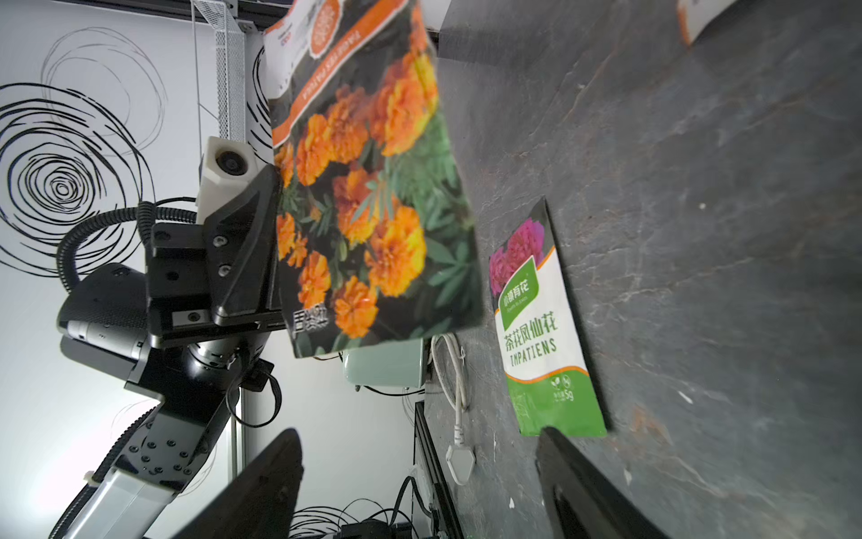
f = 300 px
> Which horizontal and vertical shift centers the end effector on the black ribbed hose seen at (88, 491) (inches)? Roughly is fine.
11 inches left; 7 inches down.
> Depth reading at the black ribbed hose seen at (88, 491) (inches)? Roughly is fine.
Approximately 10 inches.
